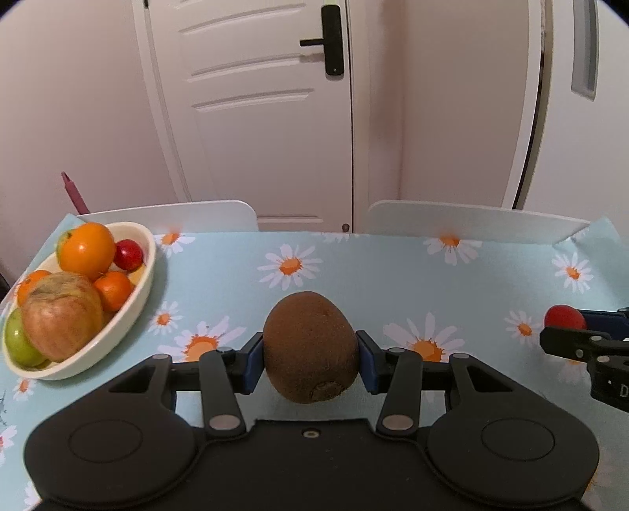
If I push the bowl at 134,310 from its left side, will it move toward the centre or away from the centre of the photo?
toward the centre
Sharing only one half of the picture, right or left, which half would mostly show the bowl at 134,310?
left
